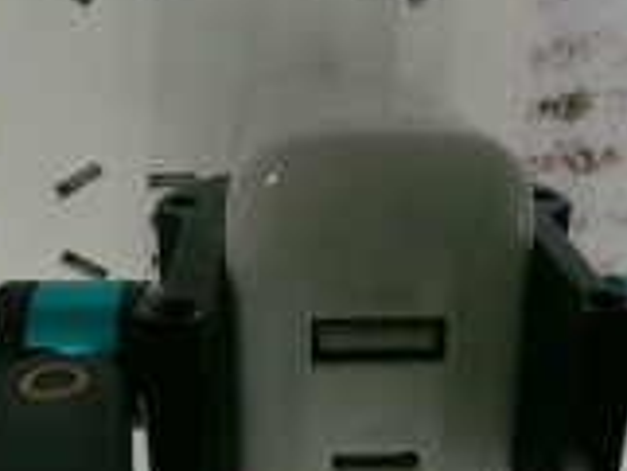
Please report the distance between the lens and the white power strip at (227,33). (in inches) Just the number.
5.0
Please give distance of the surface at (107,309) from the white power strip at (227,33). (in inches) Just the number.
2.1
How far does the surface at (403,328) lie from the point of view of this shot (inches)? Just the number.
3.5
The surface at (329,181) is how far from the camera (inches)? Just the number.
3.3
